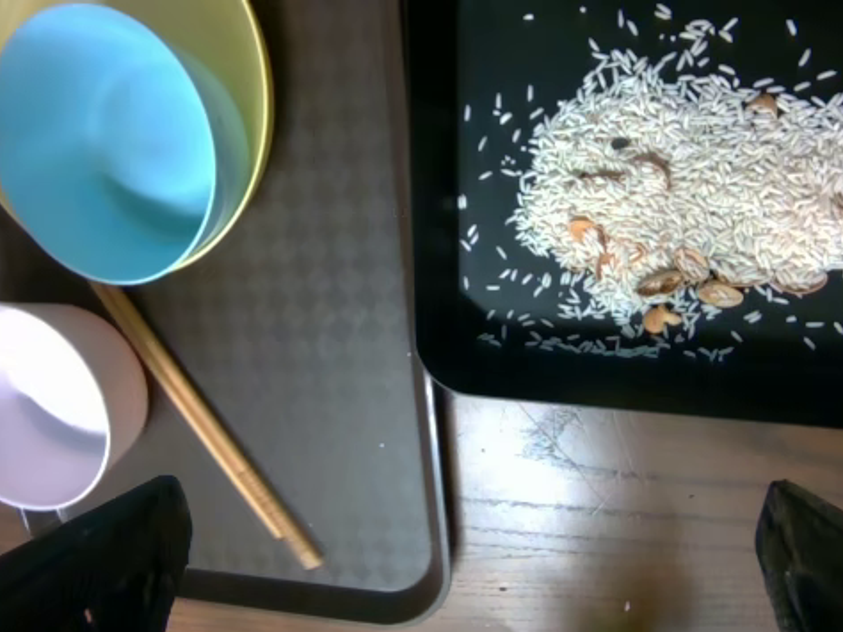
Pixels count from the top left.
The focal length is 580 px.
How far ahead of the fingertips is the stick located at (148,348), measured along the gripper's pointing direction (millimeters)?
222
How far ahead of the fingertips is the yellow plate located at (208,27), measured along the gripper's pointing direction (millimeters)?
227
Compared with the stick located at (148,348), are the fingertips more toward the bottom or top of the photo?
bottom
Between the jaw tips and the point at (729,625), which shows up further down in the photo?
the point at (729,625)
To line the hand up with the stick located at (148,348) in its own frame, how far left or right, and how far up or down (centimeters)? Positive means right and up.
[-18.6, -8.3]
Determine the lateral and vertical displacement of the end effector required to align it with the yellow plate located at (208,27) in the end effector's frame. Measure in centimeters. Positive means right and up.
[-12.2, 8.3]
